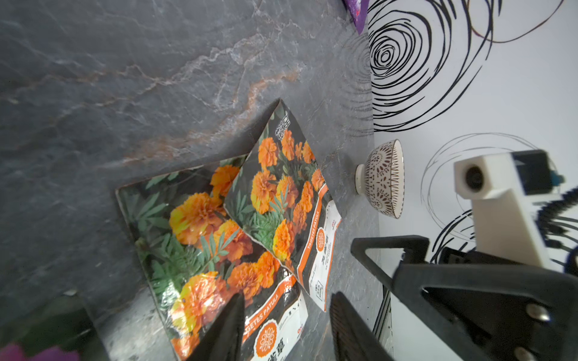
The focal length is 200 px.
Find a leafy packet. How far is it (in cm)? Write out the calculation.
Pixel: (203, 262)
Endpoints: (152, 291), (266, 250)
Size in the image = sqrt((266 - 152)^2 + (291 - 250)^2) = 121 px
Physical size ≈ 7.4 cm
Depth = focal length * physical size / size in the image = 200 * 7.4 / 121 = 12.2 cm
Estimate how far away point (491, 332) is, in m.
0.115
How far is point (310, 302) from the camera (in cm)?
22.0
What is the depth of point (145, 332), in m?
0.097
